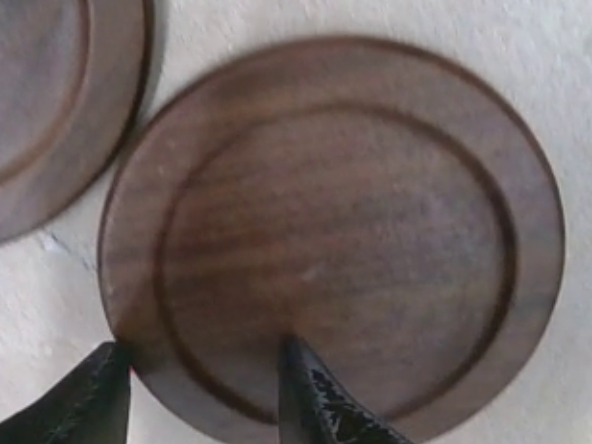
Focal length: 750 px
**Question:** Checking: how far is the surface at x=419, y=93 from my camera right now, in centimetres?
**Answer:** About 13.3 cm.

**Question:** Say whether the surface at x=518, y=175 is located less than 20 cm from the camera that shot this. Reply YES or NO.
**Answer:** YES.

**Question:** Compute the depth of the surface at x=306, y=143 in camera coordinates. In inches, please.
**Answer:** About 5.3 in.

